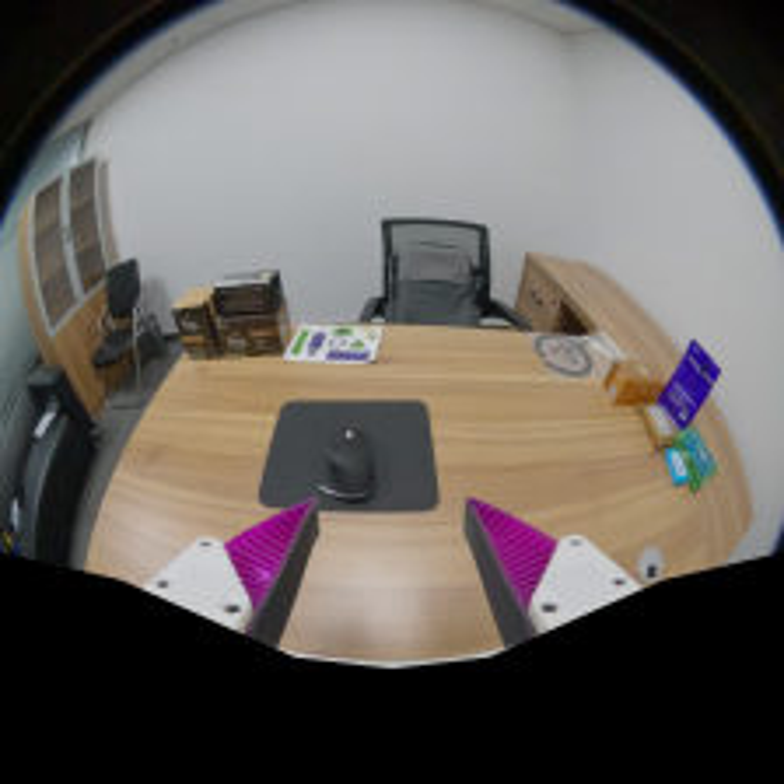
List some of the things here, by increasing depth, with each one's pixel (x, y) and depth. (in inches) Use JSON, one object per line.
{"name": "black computer mouse", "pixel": [351, 474], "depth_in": 15.6}
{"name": "black mouse pad", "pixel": [400, 432], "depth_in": 19.2}
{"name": "brown cardboard box", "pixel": [628, 383], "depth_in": 19.5}
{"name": "brown cardboard box", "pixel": [194, 313], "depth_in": 20.9}
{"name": "brown cardboard box", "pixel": [239, 334], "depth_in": 23.1}
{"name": "white and green paper", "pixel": [316, 344], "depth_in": 26.1}
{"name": "black chair", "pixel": [435, 271], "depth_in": 39.6}

